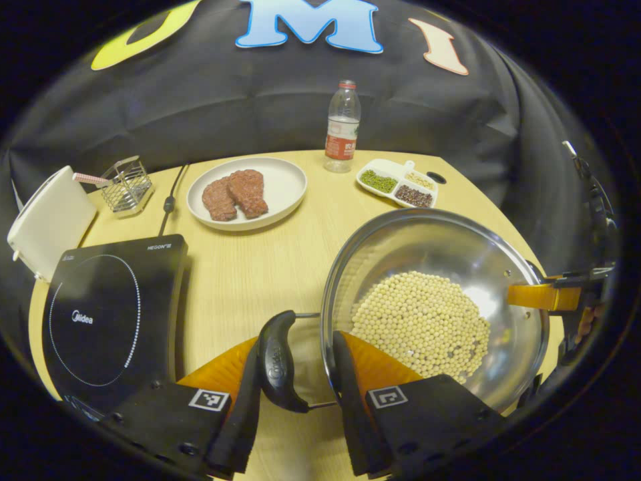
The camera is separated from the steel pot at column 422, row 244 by 9.5 inches.
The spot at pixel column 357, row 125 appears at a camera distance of 14.0 inches.
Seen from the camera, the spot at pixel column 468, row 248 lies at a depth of 9.1 inches.
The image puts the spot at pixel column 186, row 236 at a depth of 10.8 inches.
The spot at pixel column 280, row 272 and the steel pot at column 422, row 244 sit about 7.0 inches from each other.
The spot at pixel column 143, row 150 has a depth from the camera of 13.2 inches.
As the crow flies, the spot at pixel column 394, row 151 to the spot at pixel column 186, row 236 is 22.4 inches.
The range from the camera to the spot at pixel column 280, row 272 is 10.0 inches.
